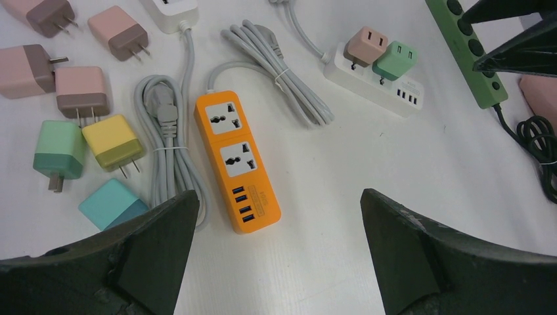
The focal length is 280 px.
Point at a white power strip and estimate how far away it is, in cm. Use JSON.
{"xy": [397, 95], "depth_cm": 42.5}
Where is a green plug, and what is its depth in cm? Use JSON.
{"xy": [397, 60], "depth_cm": 37.9}
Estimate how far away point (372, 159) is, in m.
0.408
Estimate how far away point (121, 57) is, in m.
0.313
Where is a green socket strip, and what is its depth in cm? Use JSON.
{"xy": [488, 90], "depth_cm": 50.5}
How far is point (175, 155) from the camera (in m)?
0.299
